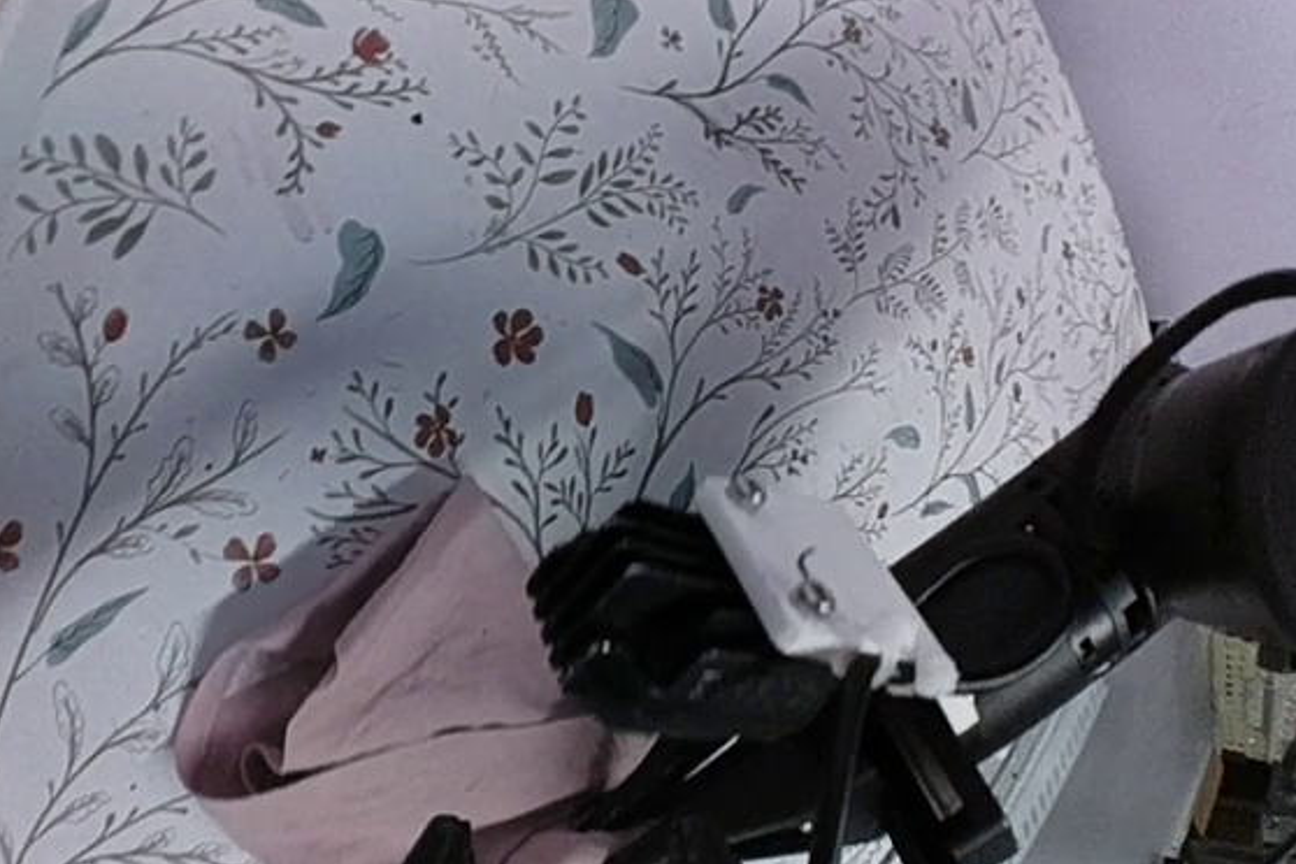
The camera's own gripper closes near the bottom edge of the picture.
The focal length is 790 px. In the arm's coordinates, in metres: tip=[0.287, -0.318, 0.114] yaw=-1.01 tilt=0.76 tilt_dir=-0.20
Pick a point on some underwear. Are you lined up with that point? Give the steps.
Underwear: at (368, 714)
Where the gripper would land if lowered vertically: (349, 696)
Error right in the picture ≈ 0.005 m
Error up in the picture ≈ -0.005 m
Picture right, in the arm's axes = (cos(yaw), sin(yaw)) = (cos(-1.01), sin(-1.01)) = (0.532, -0.847)
Picture up, in the arm's axes = (-sin(yaw), cos(yaw)) = (0.847, 0.532)
Move = error right · picture right + error up · picture up = 0.005 · (0.532, -0.847) + (-0.005) · (0.847, 0.532) = (-0.002, -0.007) m
Goal = tip + move = (0.287, -0.318) + (-0.002, -0.007) = (0.285, -0.325) m
Distance to move = √((-0.002)² + (-0.007)²) = 0.007 m
Lined up (within 0.02 m)? 0.007 < 0.02, so yes
